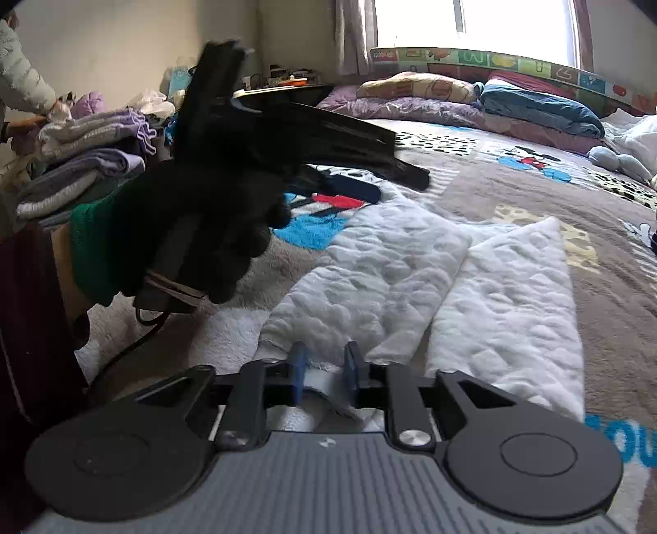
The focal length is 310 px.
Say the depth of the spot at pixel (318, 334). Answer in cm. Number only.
14.4
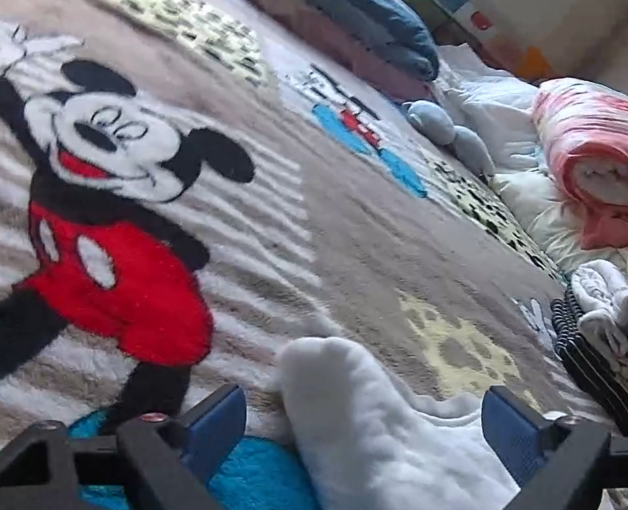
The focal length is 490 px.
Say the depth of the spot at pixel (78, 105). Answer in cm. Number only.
25.7
